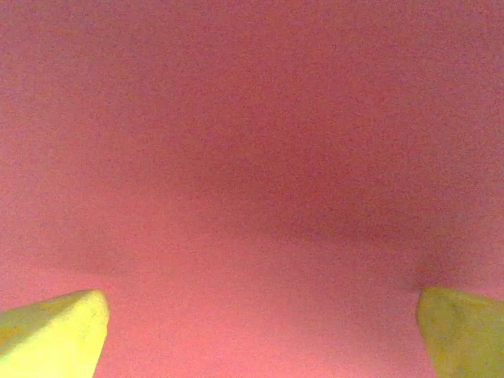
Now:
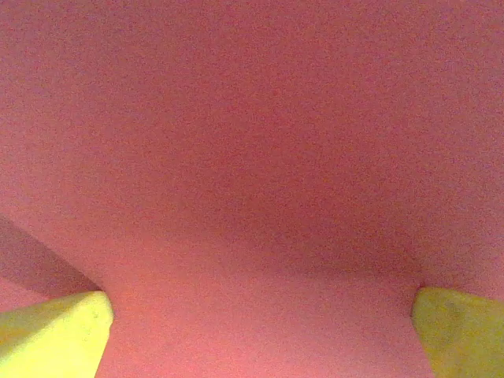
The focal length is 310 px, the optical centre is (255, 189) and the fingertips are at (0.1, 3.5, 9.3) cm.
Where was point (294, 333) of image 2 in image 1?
[294, 310]
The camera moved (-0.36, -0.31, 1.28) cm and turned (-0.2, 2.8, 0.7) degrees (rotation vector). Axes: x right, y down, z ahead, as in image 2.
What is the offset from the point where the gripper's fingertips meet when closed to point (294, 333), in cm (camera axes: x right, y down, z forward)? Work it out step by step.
Same point in image 1: (294, 310)
Lens distortion: small
Without the rotation = (294, 310) rotated by (0.2, -2.8, -0.7) degrees = (280, 308)
Shift in y = 308 - 333 = -25 px
Pixels from centre = 308 - 189 = 119 px
Depth = (focal length × move down - pixels from centre × move ahead) / shift = (310 × (-0.31) - 119 × 1.28) / (-25) = (-96.1 - 152.32) / (-25) = -248.42 / (-25) = 9.9 cm
Right of the camera = (x - centre x) × depth / focal length = (294 - 255) × 9.9 / 310 = 1.2 cm
Down from the camera = (y - centre y) × depth / focal length = (333 - 189) × 9.9 / 310 = 4.6 cm
Offset = (right, down, depth) - fingertips = (1.2, 4.6, 9.9) - (0.1, 3.5, 9.3) = (1.1, 1.1, 0.6) cm
Between the fingers? maybe
